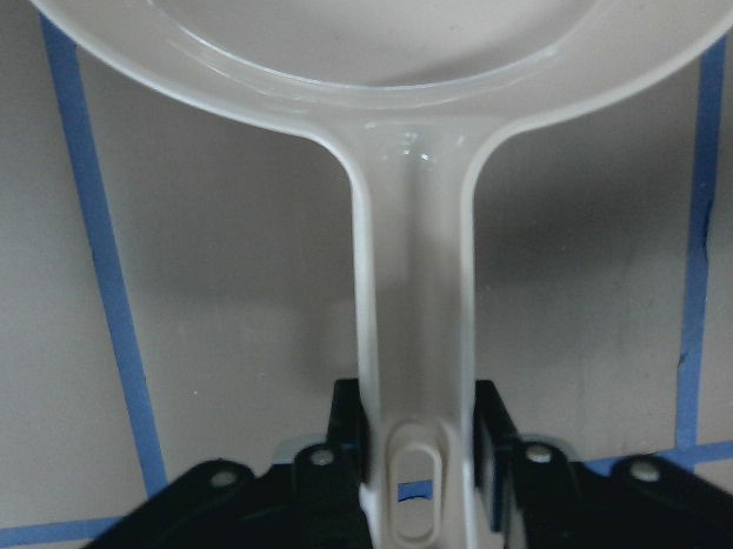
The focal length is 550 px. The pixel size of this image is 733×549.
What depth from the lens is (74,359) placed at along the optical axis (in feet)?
0.739

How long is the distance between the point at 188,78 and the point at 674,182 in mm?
183

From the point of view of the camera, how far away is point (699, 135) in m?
0.211

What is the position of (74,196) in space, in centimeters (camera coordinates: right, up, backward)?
(-11.0, 2.9, -20.9)

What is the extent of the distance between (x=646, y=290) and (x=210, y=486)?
0.194 m

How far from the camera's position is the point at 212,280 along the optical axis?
219 millimetres

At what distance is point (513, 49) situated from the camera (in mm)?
193

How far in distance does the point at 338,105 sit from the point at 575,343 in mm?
139

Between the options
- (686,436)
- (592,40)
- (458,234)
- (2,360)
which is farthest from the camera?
(686,436)

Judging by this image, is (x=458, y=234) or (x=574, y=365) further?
(x=574, y=365)

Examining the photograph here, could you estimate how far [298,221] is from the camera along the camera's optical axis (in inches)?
8.44

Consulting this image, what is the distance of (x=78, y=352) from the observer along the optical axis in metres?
0.225

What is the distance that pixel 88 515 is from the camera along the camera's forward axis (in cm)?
24.4

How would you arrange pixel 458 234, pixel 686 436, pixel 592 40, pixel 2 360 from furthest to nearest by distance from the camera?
1. pixel 686 436
2. pixel 2 360
3. pixel 592 40
4. pixel 458 234

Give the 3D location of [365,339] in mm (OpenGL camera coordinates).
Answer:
(0, -17, -148)

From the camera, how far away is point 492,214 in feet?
0.708

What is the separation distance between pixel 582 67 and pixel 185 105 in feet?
0.453

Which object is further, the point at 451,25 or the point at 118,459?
the point at 118,459

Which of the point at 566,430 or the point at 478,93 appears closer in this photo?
the point at 478,93

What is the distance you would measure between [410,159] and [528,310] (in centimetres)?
10.2

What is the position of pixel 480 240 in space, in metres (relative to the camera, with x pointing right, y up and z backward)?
(0.045, 0.014, -0.218)

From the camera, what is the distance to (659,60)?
152 mm

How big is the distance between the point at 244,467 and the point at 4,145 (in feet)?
0.549
